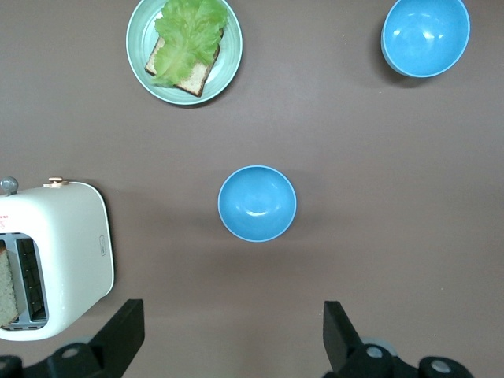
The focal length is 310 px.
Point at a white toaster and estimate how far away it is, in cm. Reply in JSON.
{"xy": [55, 234], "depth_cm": 43.1}
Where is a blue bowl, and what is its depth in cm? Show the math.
Position in the image: (256, 204)
Edges: (218, 203), (296, 203)
Size in pixels = 296 - 218 = 78 px
Actual size ≈ 13.6 cm
Depth = focal length * actual size / size in pixels = 310 * 13.6 / 78 = 54.1 cm
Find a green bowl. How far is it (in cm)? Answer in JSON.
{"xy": [142, 35], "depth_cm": 52.8}
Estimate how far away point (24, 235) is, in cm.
43.1
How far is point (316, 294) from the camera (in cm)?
59.7
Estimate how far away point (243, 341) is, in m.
0.617
